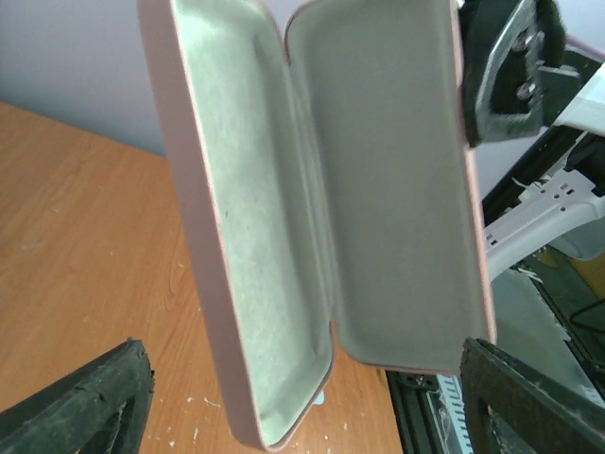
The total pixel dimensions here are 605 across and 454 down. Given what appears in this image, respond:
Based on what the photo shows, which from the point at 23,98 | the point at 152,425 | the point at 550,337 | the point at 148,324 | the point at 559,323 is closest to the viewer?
the point at 152,425

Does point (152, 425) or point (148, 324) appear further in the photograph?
point (148, 324)

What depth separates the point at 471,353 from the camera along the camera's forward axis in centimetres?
9.1

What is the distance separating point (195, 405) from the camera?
391mm

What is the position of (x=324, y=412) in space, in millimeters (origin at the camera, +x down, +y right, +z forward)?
(225, 31, 449)

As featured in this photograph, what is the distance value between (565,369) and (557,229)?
17.71 inches

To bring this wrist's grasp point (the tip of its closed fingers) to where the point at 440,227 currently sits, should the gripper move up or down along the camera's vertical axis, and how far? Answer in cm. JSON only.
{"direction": "up", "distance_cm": 3.5}

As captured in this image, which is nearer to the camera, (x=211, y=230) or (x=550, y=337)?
(x=211, y=230)

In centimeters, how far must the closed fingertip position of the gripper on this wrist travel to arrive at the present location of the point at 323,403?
40.7

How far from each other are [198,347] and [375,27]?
1.306 ft

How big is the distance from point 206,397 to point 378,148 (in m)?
0.36

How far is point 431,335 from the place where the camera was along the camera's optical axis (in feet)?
0.51

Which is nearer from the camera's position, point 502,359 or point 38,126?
point 502,359

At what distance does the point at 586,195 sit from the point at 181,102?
49.5cm

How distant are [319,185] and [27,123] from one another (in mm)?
636

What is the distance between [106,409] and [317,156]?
122 millimetres

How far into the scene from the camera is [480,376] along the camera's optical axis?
8.6 cm

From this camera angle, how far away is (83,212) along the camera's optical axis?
51.1 centimetres

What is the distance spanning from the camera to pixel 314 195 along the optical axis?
0.17 metres

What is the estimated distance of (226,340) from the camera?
0.12m

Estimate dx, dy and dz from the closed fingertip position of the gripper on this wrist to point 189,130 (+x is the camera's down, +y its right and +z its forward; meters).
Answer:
(-0.062, -0.033, 0.010)

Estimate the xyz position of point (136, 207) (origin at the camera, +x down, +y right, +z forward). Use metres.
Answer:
(-0.031, -0.247, 0.560)

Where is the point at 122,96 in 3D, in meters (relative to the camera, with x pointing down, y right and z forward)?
(-0.234, -0.316, 0.656)

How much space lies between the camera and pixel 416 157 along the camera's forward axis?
14.5 cm

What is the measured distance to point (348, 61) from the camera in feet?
0.50

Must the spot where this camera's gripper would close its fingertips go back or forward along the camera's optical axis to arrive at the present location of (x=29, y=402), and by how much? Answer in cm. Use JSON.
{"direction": "back", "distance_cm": 3.2}

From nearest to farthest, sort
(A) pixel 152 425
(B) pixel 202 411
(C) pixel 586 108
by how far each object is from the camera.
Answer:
(C) pixel 586 108 < (A) pixel 152 425 < (B) pixel 202 411
